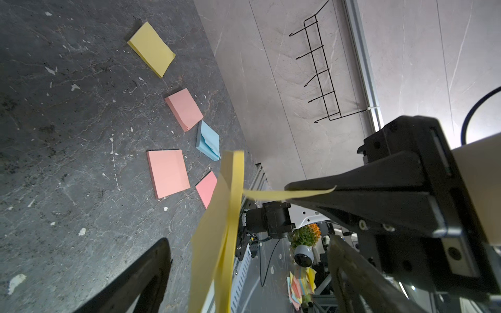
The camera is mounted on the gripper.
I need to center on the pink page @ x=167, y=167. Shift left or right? Left
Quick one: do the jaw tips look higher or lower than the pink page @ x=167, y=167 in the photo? Lower
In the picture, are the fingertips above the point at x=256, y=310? Yes
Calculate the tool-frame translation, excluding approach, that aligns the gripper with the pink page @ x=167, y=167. Left by 0.147 m, down by 0.082 m
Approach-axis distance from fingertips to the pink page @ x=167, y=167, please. 0.205 m
